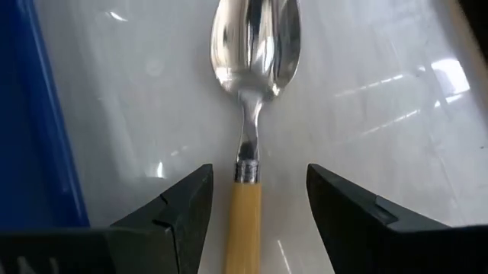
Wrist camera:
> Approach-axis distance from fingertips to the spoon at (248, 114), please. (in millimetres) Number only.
20
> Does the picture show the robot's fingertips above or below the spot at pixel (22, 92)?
Below.
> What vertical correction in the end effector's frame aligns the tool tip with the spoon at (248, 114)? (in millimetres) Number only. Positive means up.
23
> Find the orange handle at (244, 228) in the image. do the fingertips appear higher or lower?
Higher.
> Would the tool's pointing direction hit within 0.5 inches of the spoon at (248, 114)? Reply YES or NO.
NO.
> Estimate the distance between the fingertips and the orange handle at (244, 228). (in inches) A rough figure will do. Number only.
1
